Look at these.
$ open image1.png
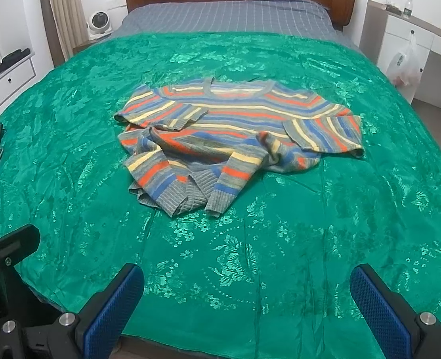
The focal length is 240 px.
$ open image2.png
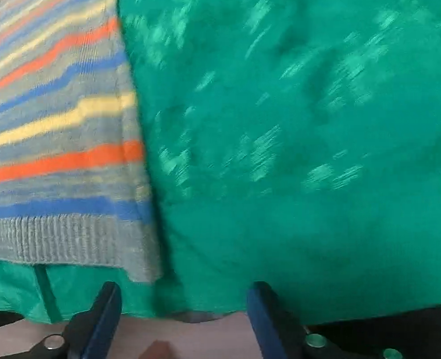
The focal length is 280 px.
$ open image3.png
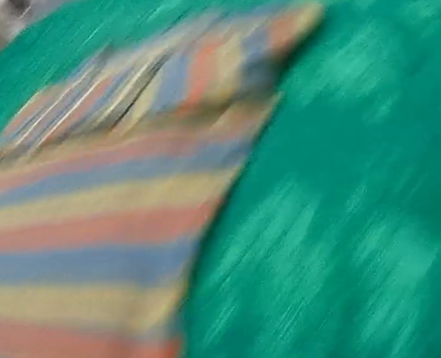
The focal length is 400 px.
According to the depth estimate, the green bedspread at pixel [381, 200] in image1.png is 32 centimetres from the camera.
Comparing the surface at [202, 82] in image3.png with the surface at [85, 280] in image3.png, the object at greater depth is the surface at [202, 82] in image3.png.
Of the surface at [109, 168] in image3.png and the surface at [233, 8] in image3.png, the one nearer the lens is the surface at [109, 168] in image3.png.
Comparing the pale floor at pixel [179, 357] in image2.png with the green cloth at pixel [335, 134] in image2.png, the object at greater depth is the pale floor.
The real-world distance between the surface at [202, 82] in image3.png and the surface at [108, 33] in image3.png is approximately 40 centimetres.
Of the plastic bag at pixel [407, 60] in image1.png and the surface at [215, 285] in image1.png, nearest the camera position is the surface at [215, 285] in image1.png.
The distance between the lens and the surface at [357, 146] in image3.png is 22 centimetres.
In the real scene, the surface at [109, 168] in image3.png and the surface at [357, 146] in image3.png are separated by 18 centimetres, point to point.
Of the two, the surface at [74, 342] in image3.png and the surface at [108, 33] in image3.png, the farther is the surface at [108, 33] in image3.png.
